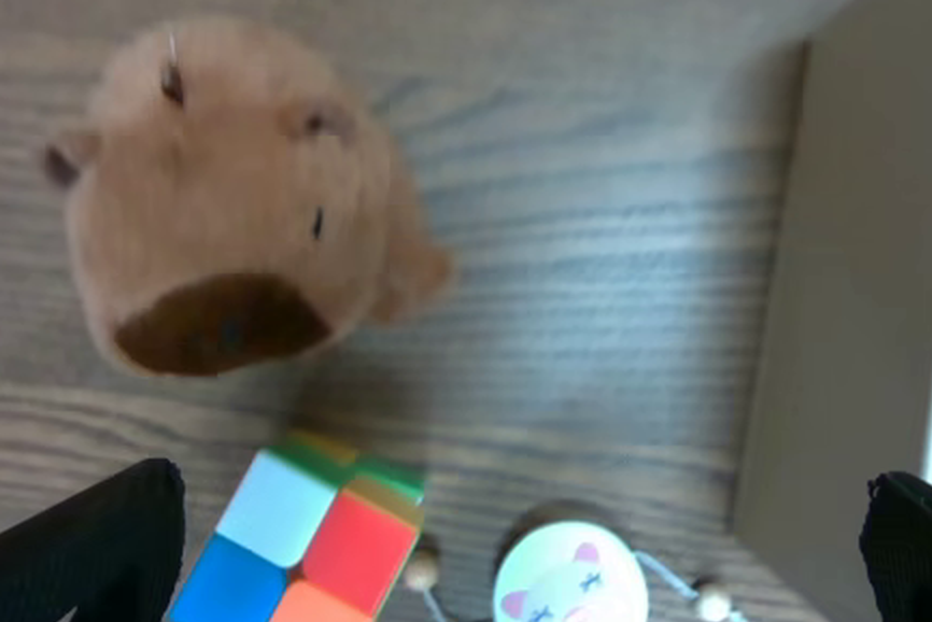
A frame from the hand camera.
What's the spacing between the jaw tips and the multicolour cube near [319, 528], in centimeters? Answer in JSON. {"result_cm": 11.4}
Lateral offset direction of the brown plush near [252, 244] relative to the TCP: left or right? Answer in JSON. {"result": "left"}
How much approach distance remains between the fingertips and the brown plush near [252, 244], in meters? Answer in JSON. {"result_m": 0.056}
